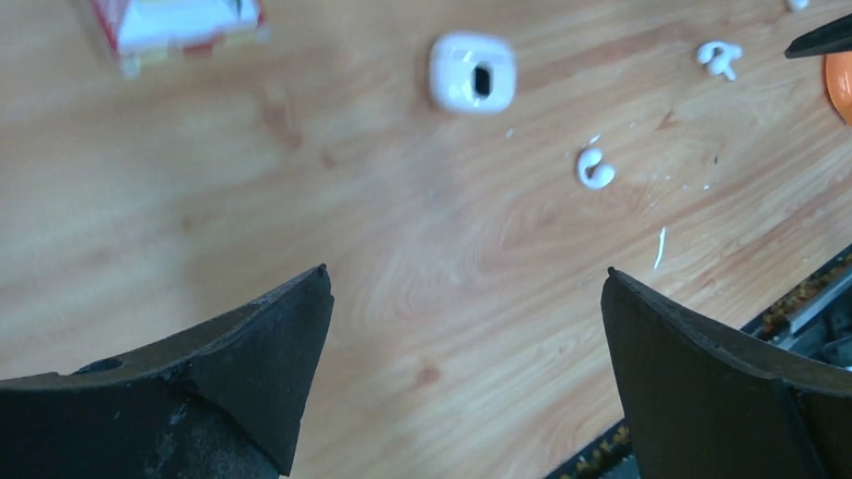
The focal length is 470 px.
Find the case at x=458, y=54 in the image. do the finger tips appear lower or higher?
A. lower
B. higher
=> A. lower
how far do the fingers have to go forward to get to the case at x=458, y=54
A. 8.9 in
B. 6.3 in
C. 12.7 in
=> B. 6.3 in
